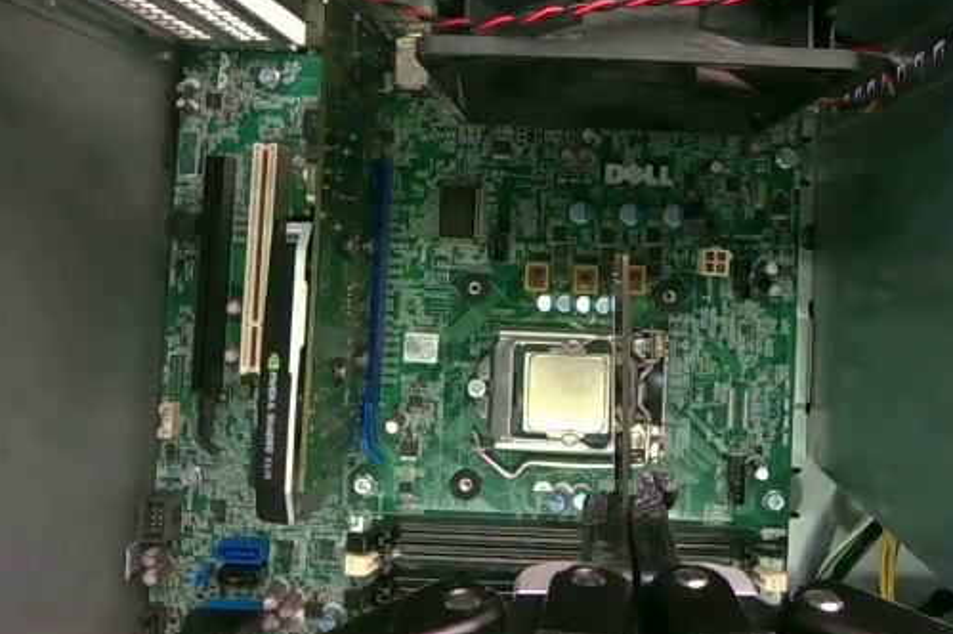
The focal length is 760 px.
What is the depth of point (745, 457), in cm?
29.1
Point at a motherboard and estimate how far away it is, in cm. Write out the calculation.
Pixel: (400, 358)
Opposite edges: (166, 328), (792, 349)
Apparent size = √((792 - 166)² + (349 - 328)²) = 626 px
Actual size ≈ 24.2 cm
Depth = focal length · actual size / apparent size = 760 · 24.2 / 626 = 29.4 cm
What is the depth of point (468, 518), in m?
0.288
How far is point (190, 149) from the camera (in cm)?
29.4
